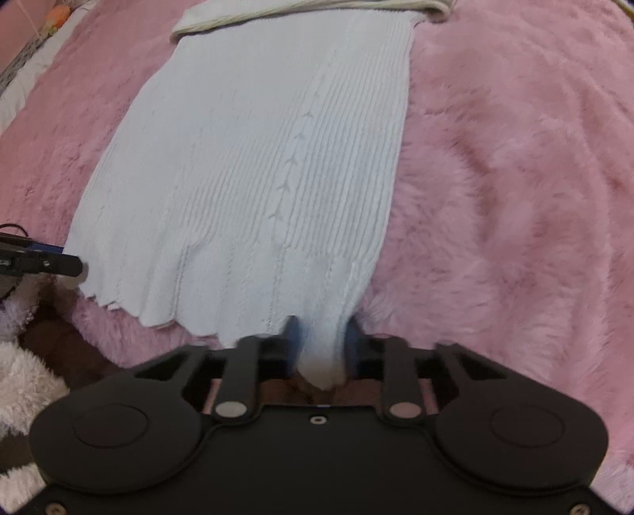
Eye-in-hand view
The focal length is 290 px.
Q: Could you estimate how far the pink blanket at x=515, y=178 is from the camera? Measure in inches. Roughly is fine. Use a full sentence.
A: The camera is separated from the pink blanket at x=515, y=178 by 6 inches.
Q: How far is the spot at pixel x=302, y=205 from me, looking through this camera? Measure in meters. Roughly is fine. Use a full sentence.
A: From the lens, the spot at pixel x=302, y=205 is about 0.17 meters away.
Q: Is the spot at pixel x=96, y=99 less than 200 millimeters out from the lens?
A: no
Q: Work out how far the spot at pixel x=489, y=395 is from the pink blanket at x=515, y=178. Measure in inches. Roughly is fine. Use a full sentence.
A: The estimated distance from the pink blanket at x=515, y=178 to the spot at pixel x=489, y=395 is 6 inches.
